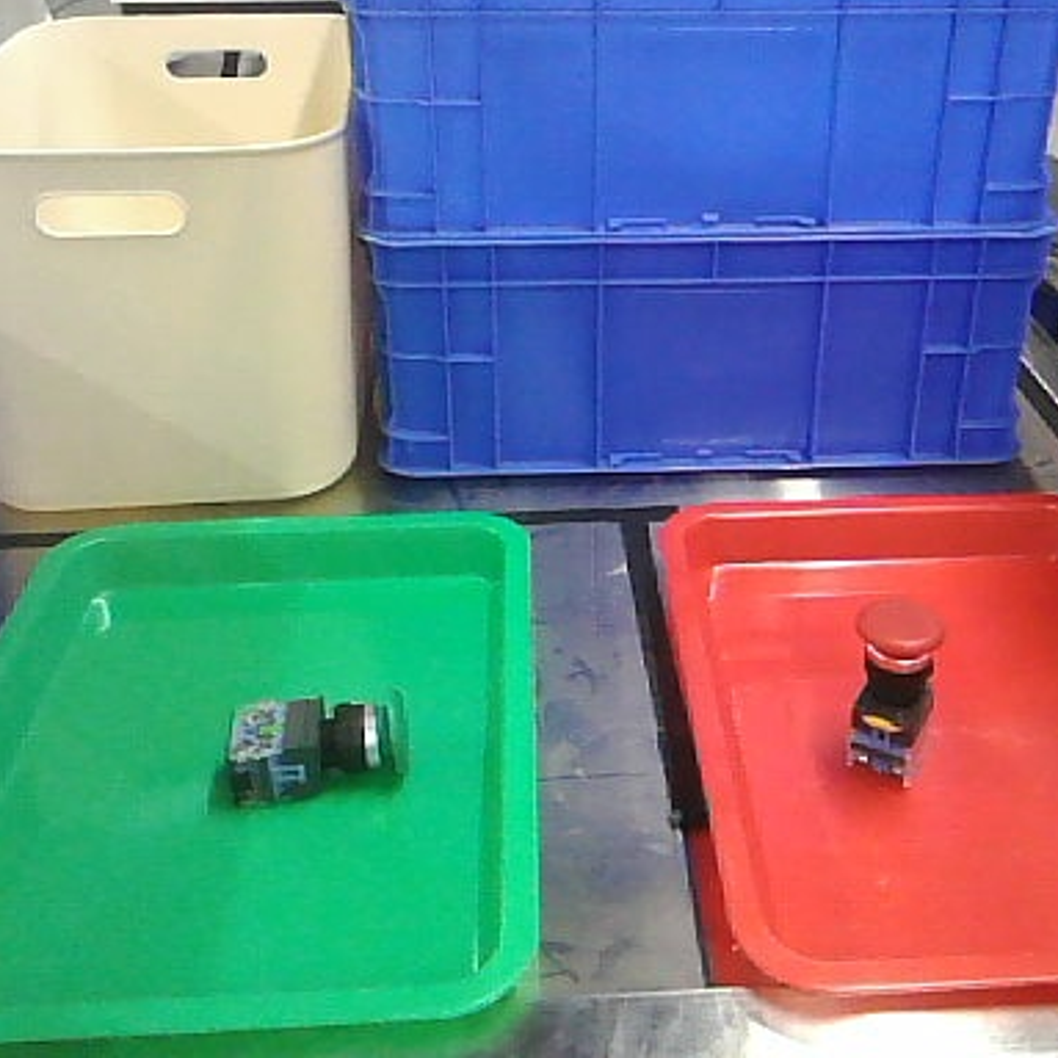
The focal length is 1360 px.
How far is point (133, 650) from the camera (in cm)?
71.8
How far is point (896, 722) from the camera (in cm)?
60.9
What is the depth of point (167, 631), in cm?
73.2
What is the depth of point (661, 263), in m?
0.819
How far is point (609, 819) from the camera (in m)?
0.608
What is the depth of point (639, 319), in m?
0.833
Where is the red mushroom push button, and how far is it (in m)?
(899, 636), 0.596 m
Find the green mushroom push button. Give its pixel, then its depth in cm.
(274, 747), 60.7 cm
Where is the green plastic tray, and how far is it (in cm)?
(78, 832), 59.8 cm
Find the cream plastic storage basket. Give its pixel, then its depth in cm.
(136, 247), 75.0 cm
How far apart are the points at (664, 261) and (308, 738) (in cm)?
35.7
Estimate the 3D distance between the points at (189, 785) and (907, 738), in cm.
32.9
